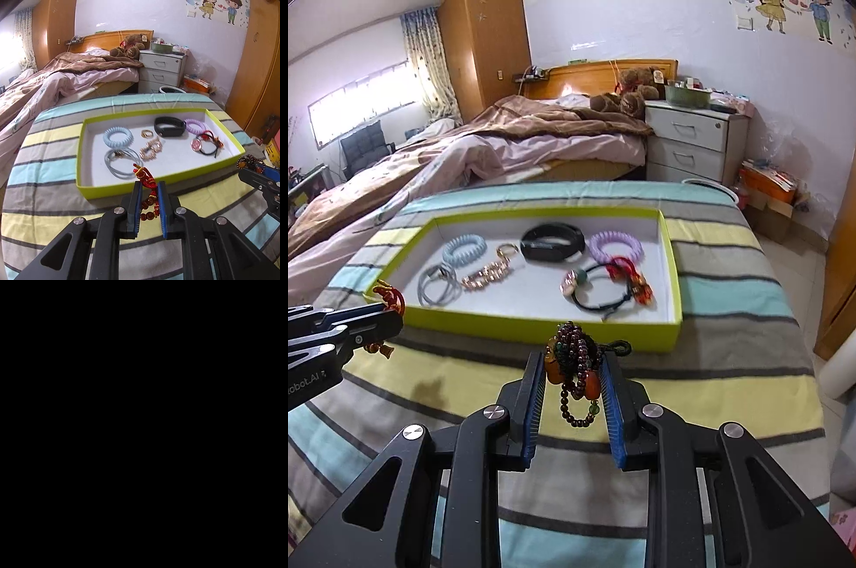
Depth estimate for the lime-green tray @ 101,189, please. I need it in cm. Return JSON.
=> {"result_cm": 14.5}
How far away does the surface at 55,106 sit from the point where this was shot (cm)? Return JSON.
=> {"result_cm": 34.2}
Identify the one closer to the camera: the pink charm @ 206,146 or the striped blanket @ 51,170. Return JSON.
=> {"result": "striped blanket"}
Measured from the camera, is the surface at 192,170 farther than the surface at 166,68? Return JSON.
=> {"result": false}
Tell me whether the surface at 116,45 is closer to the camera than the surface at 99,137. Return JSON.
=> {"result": false}
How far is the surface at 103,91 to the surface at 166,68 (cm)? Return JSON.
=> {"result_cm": 60.4}
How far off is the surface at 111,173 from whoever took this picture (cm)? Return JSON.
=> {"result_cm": 19.1}
